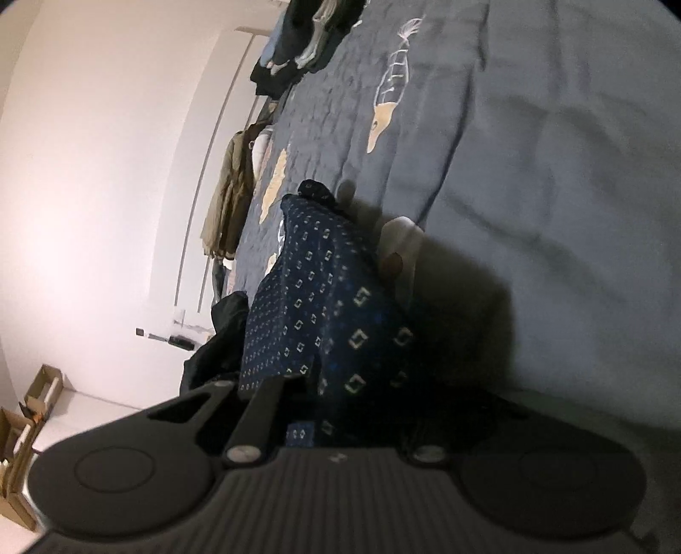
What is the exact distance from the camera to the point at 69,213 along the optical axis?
4.643 feet

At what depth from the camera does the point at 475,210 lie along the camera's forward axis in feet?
0.378

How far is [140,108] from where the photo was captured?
1.311 meters

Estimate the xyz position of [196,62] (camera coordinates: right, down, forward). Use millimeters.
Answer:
(-771, -1230, 1288)

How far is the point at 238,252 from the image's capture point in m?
1.328

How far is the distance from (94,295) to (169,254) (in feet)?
2.268

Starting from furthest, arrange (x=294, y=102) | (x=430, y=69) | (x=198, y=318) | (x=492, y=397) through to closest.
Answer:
(x=198, y=318) → (x=294, y=102) → (x=430, y=69) → (x=492, y=397)

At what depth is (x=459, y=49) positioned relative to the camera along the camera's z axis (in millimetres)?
132

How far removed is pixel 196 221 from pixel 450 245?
5.797ft

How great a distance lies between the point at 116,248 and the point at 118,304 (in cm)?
40.4

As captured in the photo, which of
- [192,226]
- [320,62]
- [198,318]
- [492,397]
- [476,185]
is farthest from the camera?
[198,318]

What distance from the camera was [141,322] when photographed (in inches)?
73.46

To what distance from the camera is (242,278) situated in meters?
0.964

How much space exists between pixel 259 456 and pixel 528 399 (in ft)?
0.246

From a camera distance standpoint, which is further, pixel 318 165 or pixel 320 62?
pixel 320 62

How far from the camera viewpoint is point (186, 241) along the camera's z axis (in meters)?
1.673

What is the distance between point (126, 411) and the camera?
6.675 feet

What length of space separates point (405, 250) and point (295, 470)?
0.127 meters

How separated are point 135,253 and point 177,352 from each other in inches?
30.71

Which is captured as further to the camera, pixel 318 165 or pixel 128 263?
pixel 128 263

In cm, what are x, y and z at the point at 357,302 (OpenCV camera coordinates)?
(0.7, 0.5, 10.5)

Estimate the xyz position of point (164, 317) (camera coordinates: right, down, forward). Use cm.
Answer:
(-116.0, 20.4, 189.3)

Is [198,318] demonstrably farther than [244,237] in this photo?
Yes
